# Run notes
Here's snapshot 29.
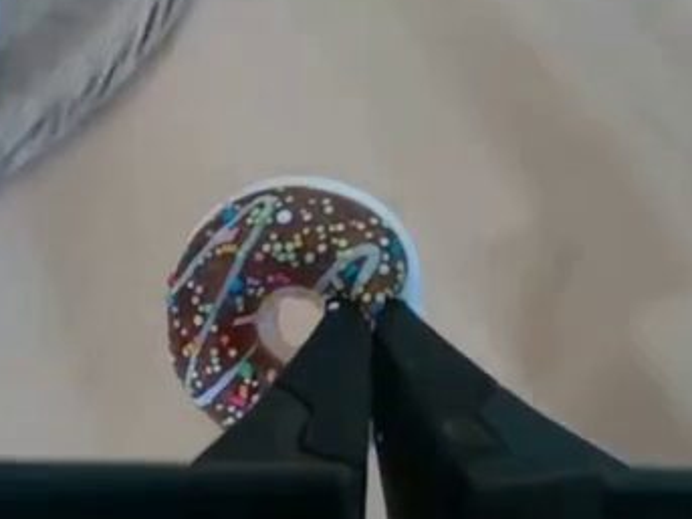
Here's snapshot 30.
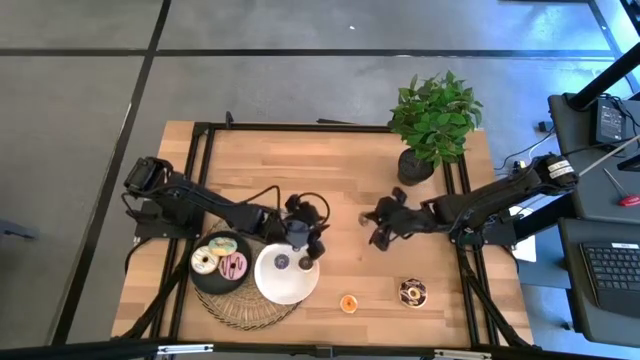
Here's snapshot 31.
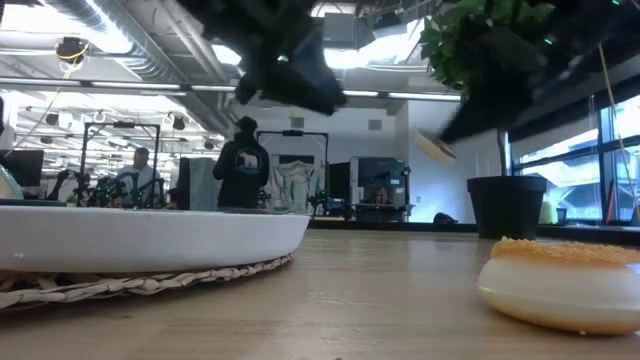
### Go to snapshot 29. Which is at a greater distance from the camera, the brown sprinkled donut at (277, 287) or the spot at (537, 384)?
the spot at (537, 384)

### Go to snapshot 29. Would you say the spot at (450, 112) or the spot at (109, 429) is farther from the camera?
the spot at (450, 112)

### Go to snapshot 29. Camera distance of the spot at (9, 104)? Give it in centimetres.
27.4 cm

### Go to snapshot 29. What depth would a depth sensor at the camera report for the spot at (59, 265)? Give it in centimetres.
24.6 cm

